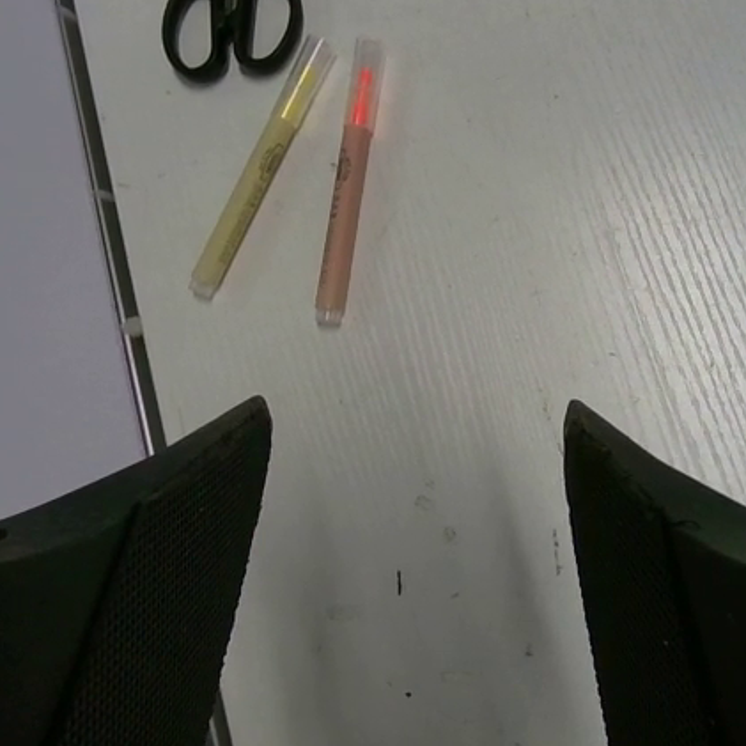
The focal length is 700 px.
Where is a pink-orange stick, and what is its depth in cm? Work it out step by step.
Position in the image: (342, 188)
Edge pixels: (327, 327), (372, 44)
Size in pixels = sqrt((372 - 327)^2 + (327 - 44)^2) = 287 px
Physical size: about 12.2 cm
Distance from the camera = focal length * physical size / size in pixels = 700 * 12.2 / 287 = 29.8 cm
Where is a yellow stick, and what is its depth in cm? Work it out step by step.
Position in the image: (257, 170)
Edge pixels: (199, 298), (323, 41)
Size in pixels = sqrt((323 - 199)^2 + (298 - 41)^2) = 285 px
Physical size: about 12.2 cm
Distance from the camera = focal length * physical size / size in pixels = 700 * 12.2 / 285 = 30.0 cm
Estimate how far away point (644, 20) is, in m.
0.27
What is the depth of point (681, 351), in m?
0.26
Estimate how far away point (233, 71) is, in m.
0.31
